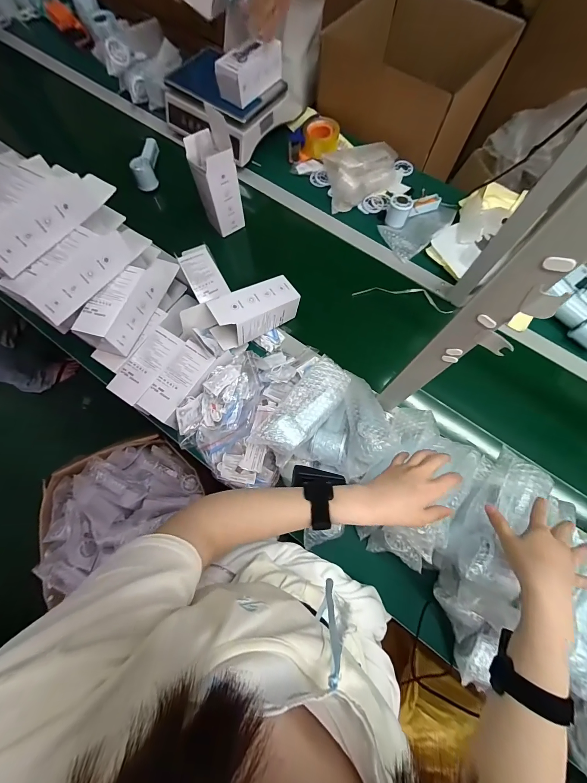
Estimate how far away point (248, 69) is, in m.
0.719
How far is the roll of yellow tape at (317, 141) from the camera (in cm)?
86.2
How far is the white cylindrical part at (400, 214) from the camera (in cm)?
77.2
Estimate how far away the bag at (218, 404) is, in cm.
62.1
